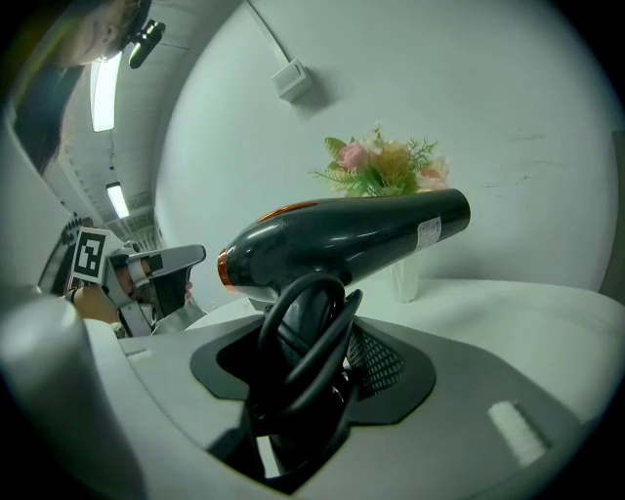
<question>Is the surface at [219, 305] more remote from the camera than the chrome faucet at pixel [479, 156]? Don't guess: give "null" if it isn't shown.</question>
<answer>null</answer>
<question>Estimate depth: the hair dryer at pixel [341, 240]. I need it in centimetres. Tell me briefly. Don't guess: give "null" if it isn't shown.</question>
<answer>Around 10.0 cm.</answer>
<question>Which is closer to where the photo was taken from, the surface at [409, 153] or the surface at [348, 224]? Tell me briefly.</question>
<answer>I'd say the surface at [348, 224].</answer>
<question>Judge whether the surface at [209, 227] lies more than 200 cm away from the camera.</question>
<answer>No</answer>
